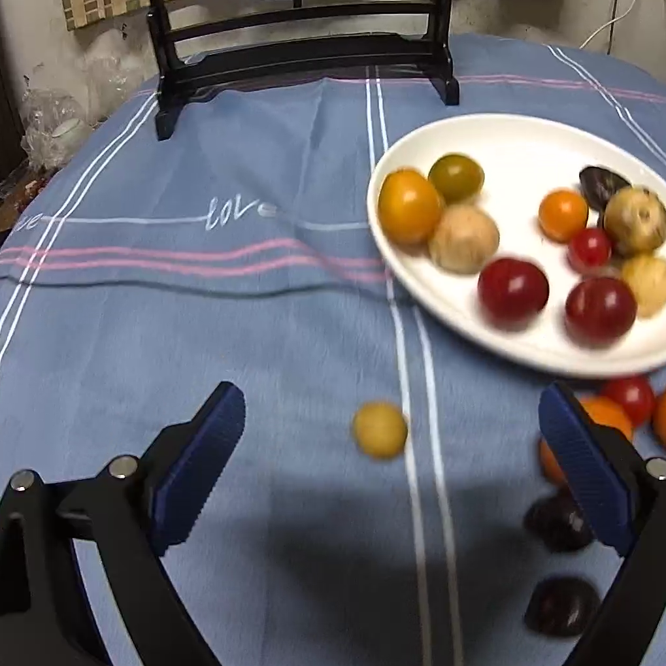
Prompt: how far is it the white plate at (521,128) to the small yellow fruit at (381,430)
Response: 0.29 m

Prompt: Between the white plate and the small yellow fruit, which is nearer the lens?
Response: the small yellow fruit

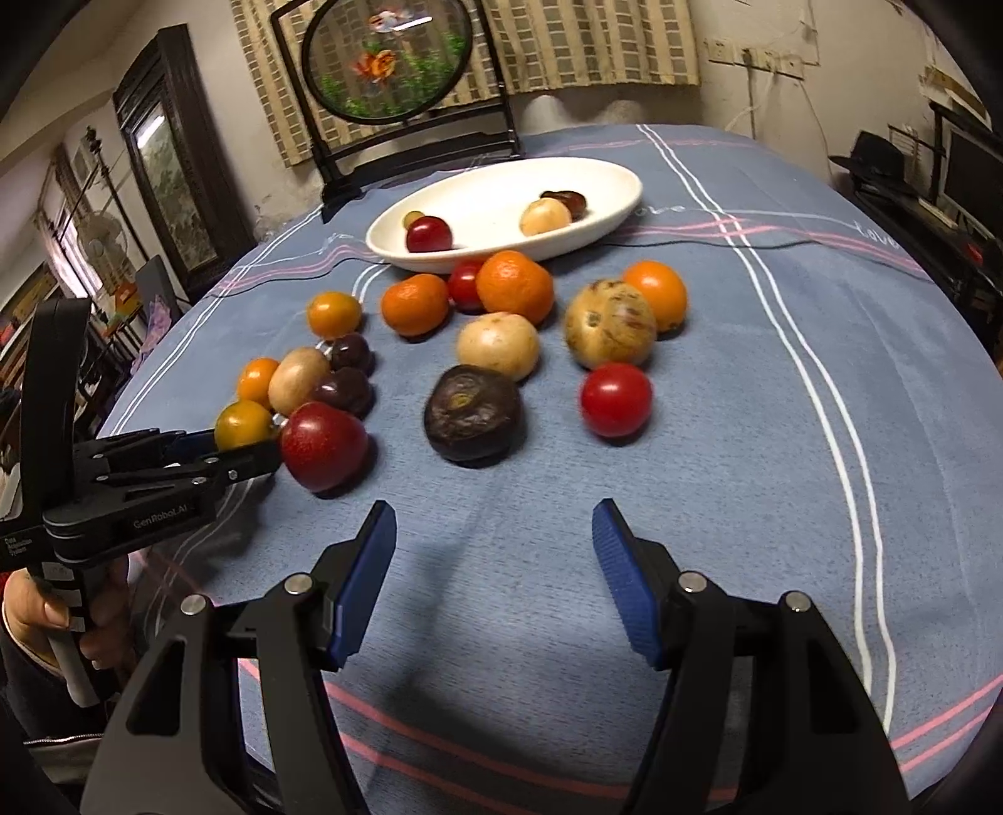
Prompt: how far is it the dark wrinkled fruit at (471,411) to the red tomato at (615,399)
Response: 0.06 m

